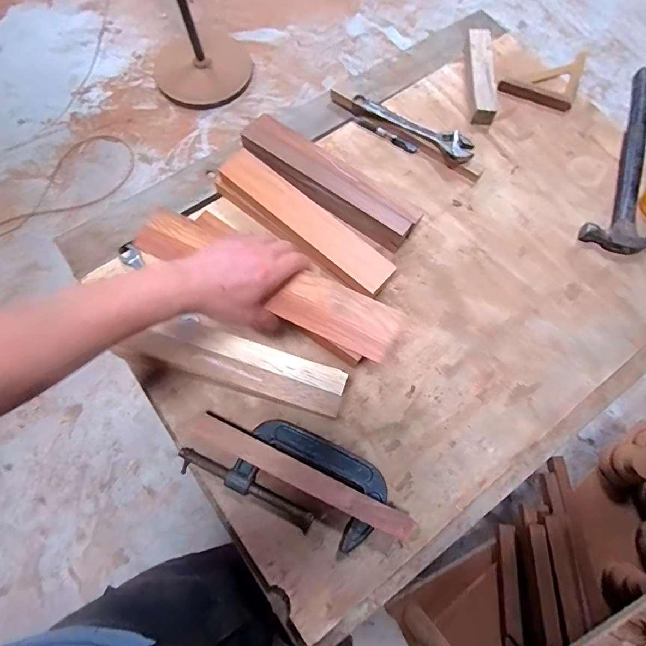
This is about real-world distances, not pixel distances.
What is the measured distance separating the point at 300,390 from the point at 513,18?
2.152m

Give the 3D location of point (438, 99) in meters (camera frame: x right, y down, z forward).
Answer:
(0.223, -0.434, 0.802)

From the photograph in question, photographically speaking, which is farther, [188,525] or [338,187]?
[188,525]

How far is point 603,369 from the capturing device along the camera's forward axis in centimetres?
63.3

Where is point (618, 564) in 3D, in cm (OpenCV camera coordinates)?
(70.3, 57.3, 98.4)

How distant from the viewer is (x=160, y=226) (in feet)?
1.617

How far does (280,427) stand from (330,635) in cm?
26.6

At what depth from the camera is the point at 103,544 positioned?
3.804ft

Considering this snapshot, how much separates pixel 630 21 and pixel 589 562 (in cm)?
232.6

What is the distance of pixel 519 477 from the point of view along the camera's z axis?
0.604m

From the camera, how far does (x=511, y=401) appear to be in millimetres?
621

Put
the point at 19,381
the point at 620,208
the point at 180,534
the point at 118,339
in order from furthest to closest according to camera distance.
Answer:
1. the point at 180,534
2. the point at 620,208
3. the point at 118,339
4. the point at 19,381

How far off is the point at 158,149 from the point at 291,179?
1168mm

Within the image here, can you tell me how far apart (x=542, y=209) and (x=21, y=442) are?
1.483 meters

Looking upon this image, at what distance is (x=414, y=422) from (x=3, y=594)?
48.29 inches

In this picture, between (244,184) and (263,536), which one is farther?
(244,184)

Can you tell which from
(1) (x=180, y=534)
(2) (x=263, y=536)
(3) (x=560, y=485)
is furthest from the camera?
(1) (x=180, y=534)

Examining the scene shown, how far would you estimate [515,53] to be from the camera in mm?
847

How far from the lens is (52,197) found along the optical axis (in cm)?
154.1

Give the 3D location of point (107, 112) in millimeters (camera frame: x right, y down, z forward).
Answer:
(-870, -850, 1670)

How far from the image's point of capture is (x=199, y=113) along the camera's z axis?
1.696 meters

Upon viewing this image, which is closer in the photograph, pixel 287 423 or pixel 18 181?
pixel 287 423

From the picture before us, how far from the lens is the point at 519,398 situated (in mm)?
623
